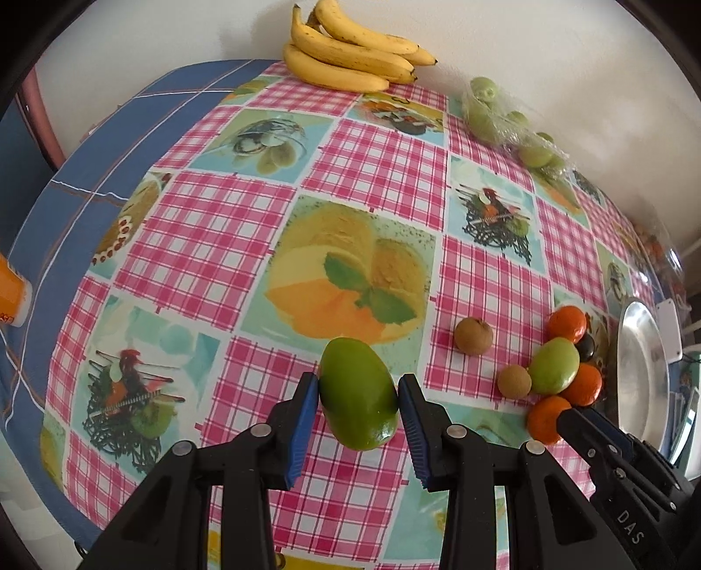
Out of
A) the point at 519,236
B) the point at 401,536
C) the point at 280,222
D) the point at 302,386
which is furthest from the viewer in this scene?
the point at 519,236

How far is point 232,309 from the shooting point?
16.1 cm

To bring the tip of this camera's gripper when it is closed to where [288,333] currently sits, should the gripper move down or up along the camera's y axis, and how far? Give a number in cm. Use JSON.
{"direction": "up", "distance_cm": 2.0}

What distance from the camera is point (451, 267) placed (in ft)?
0.651

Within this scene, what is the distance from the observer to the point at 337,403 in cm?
10.9

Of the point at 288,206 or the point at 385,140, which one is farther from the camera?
the point at 385,140

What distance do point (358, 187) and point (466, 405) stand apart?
0.188m

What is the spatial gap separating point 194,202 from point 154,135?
0.568 feet

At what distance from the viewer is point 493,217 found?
0.229 metres

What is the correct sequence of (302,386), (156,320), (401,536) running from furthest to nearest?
(156,320), (401,536), (302,386)

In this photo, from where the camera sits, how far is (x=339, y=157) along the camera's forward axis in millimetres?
223

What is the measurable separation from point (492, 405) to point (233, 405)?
0.171m

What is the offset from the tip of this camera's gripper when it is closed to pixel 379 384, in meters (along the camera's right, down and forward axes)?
(0.011, -0.002, -0.018)

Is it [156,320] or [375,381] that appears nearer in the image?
[375,381]

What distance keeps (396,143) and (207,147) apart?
19.6 cm

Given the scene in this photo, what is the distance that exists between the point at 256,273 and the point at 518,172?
33.1cm

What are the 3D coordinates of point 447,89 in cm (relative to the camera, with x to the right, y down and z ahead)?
(15.5, -36.7, 31.8)

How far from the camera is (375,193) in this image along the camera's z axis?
0.212 metres

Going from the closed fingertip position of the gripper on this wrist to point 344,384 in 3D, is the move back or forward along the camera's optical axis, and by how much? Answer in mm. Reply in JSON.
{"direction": "back", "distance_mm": 20}

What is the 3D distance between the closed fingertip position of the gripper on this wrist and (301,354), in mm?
44

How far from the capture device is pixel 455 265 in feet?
0.656

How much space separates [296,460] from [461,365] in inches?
5.38

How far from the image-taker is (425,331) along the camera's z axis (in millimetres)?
177

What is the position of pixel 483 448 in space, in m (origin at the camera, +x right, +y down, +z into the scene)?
(0.037, 0.040, 0.064)

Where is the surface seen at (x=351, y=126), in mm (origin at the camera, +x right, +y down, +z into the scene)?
(-5, -195, 241)

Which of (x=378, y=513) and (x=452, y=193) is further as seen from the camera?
(x=452, y=193)

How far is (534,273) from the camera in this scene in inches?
8.41
